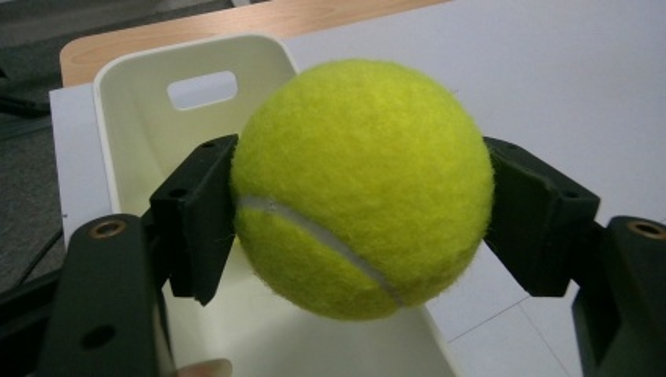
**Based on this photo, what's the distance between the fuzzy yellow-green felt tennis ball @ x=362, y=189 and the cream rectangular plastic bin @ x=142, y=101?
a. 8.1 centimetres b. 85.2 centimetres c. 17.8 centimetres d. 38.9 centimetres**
c. 17.8 centimetres

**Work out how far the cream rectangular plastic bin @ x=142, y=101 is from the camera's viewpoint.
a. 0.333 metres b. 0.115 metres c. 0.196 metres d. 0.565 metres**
c. 0.196 metres

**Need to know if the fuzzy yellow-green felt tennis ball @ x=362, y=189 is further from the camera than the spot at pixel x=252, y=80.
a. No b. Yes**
a. No

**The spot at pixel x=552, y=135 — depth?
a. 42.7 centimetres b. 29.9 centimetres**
b. 29.9 centimetres

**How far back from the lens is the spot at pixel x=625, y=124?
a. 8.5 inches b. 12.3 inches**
b. 12.3 inches

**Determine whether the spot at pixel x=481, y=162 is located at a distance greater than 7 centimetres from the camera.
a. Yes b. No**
a. Yes

